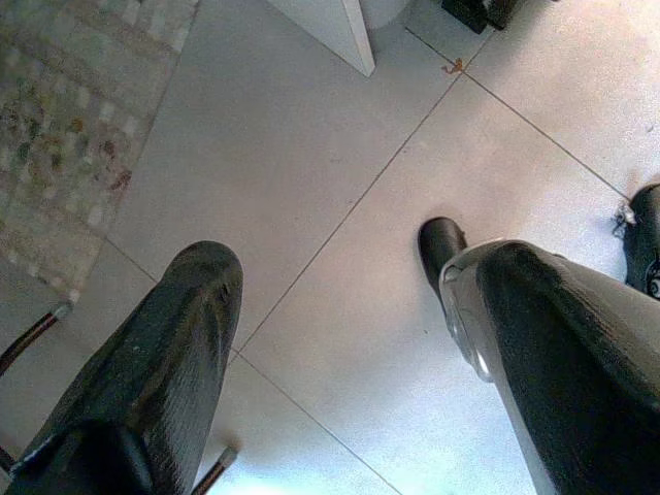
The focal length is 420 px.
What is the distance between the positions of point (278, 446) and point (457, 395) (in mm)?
323

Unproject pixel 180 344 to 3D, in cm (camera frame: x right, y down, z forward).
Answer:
(-2.3, 1.5, 6.4)

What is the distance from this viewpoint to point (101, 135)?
0.720m

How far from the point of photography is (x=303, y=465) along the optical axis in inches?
28.72

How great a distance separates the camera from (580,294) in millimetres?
71

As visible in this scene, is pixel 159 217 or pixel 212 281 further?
pixel 159 217

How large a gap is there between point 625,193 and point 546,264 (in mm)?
601

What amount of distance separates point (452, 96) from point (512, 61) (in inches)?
3.50

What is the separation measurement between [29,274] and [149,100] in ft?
1.356

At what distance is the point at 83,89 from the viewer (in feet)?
2.342

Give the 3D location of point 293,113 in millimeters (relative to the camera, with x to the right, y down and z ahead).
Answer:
(-61, -200, 635)

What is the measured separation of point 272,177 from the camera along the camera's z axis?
0.657m

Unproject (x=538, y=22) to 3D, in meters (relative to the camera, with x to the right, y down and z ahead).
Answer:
(0.274, -0.298, 0.554)

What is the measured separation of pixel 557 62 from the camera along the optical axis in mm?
556

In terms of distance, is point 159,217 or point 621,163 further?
point 159,217

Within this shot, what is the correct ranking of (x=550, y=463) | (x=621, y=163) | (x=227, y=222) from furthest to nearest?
(x=227, y=222) → (x=621, y=163) → (x=550, y=463)

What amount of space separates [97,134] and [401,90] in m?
0.523

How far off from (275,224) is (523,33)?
0.443 metres

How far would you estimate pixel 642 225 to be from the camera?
0.549m

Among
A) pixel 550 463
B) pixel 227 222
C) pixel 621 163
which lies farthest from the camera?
pixel 227 222

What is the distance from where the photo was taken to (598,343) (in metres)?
0.062

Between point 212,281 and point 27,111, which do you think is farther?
point 27,111

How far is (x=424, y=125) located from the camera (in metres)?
0.600
